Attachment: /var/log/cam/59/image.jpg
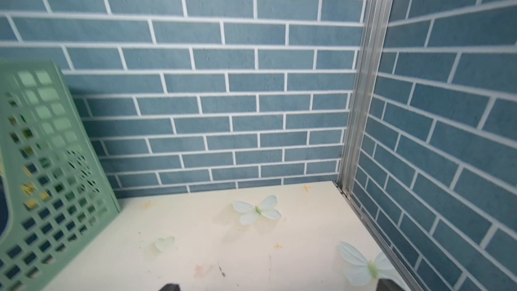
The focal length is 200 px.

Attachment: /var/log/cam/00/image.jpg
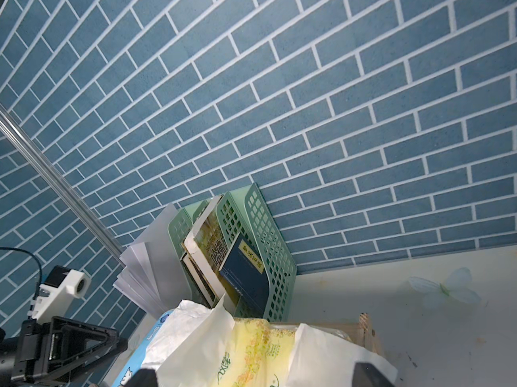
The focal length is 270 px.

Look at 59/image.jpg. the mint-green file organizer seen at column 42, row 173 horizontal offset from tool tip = Left by 36 cm.
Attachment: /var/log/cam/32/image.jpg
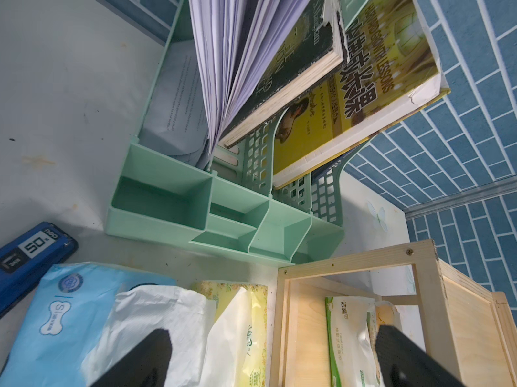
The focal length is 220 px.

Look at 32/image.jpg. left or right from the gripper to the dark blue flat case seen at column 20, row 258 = Left.
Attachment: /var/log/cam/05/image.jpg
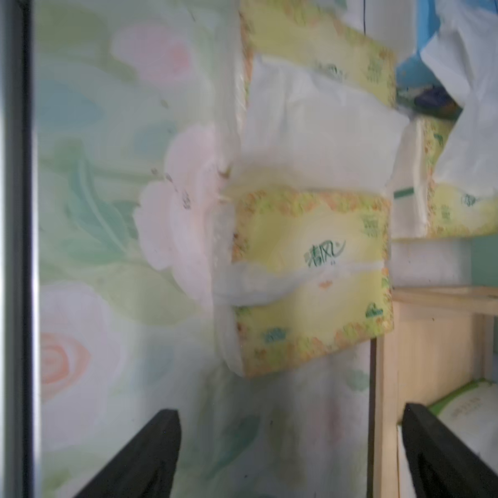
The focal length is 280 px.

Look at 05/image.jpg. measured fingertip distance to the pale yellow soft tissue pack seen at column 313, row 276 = 9 cm.
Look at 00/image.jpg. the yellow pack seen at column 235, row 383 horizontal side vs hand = Left.
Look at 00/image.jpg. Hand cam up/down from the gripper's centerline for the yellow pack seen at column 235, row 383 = Down.
